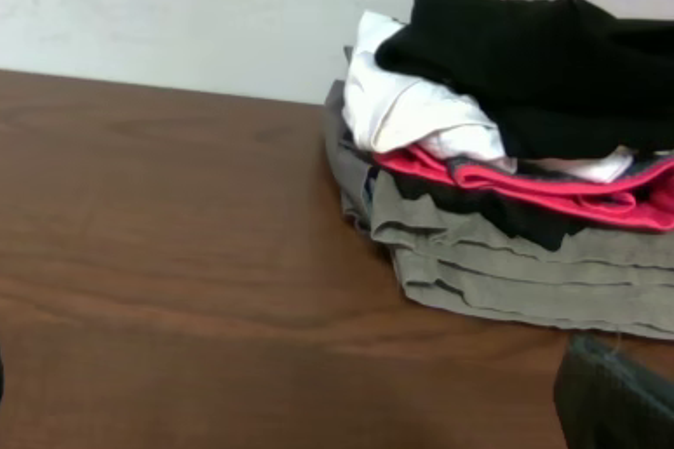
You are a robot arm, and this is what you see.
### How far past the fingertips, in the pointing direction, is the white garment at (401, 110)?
Looks like 28.0 cm.

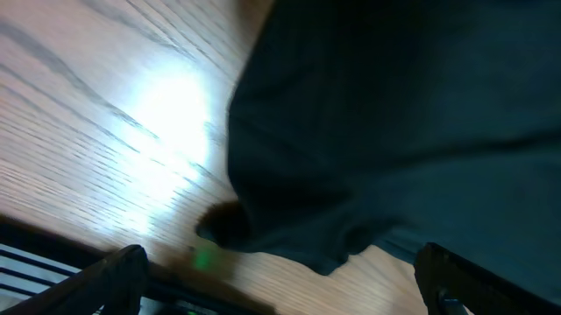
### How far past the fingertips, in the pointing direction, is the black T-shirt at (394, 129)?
Looks like 15.8 cm.

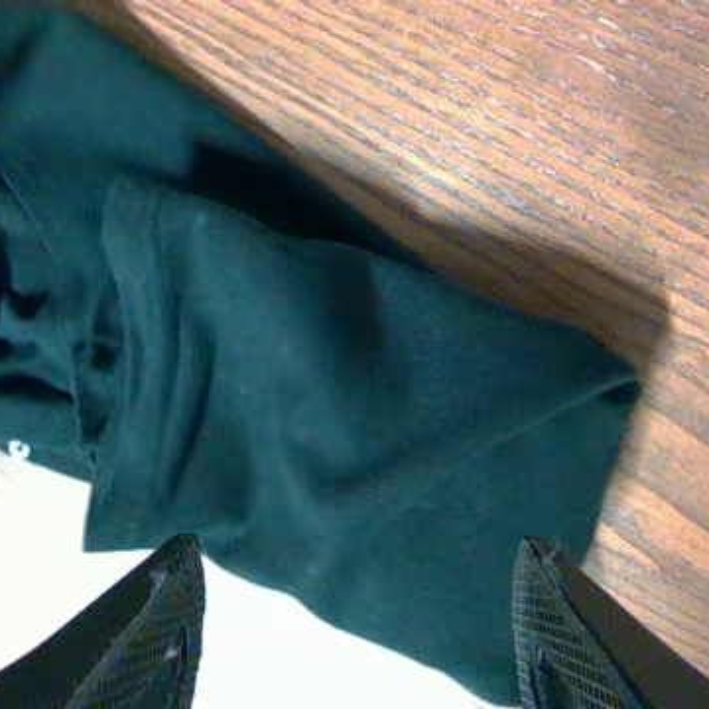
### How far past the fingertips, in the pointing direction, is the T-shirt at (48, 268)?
Looks like 17.5 cm.

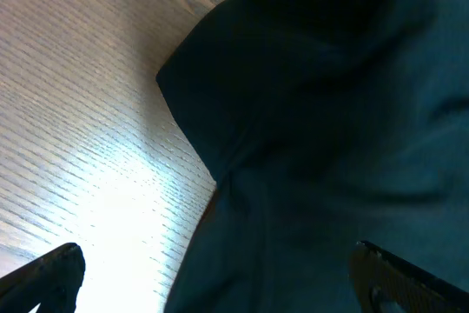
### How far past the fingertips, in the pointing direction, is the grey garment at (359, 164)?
Looks like 10.9 cm.

